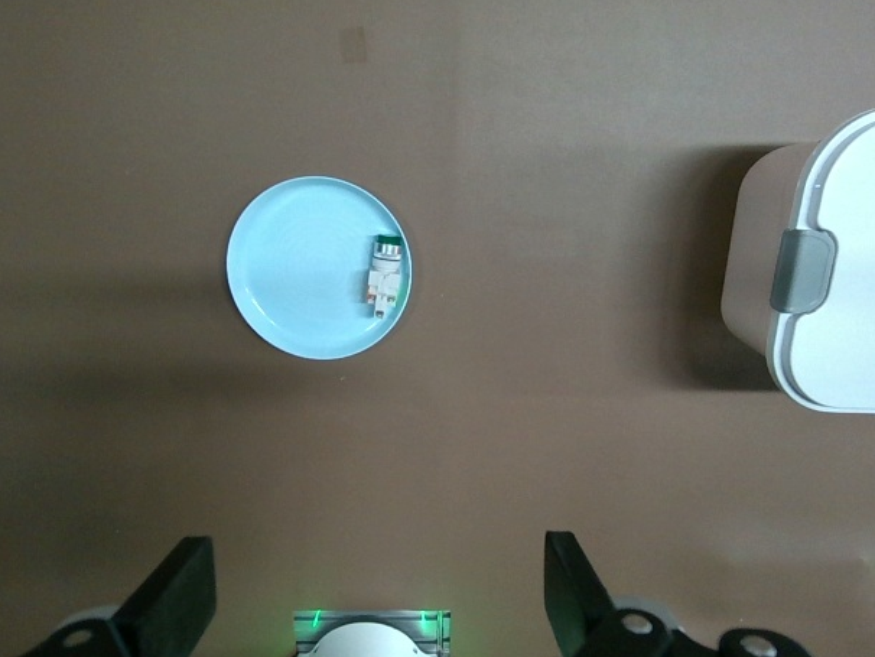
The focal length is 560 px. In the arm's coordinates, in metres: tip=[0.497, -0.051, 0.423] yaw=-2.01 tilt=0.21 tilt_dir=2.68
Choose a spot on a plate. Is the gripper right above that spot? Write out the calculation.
Plate: at (298, 272)
Going straight down, the gripper lands at: (408, 277)
Offset right in the image ≈ -0.113 m
Offset up in the image ≈ 0.005 m
Image right, in the arm's axes = (cos(yaw), sin(yaw)) = (cos(-2.01), sin(-2.01)) = (-0.425, -0.905)
Image up, in the arm's axes = (-sin(yaw), cos(yaw)) = (0.905, -0.425)
Move = offset right × image right + offset up × image up = -0.113 × (-0.425, -0.905) + 0.005 × (0.905, -0.425) = (0.053, 0.100) m
New position = tip + move = (0.497, -0.051) + (0.053, 0.100) = (0.550, 0.049) m
Length of the move = √(0.053² + 0.100²) = 0.113 m
Lined up (within 0.02 m)? 0.113 ≥ 0.02, so no
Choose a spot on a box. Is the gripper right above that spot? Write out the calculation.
Box: at (830, 272)
Going straight down, the gripper lands at: (408, 277)
Offset right in the image ≈ 0.327 m
Offset up in the image ≈ 0.024 m
Image right, in the arm's axes = (cos(yaw), sin(yaw)) = (cos(-2.01), sin(-2.01)) = (-0.425, -0.905)
Image up, in the arm's axes = (-sin(yaw), cos(yaw)) = (0.905, -0.425)
Move = offset right × image right + offset up × image up = 0.327 × (-0.425, -0.905) + 0.024 × (0.905, -0.425) = (-0.117, -0.306) m
New position = tip + move = (0.497, -0.051) + (-0.117, -0.306) = (0.380, -0.357) m
Length of the move = √((-0.117)² + (-0.306)²) = 0.328 m
Lined up (within 0.02 m)? 0.328 ≥ 0.02, so no
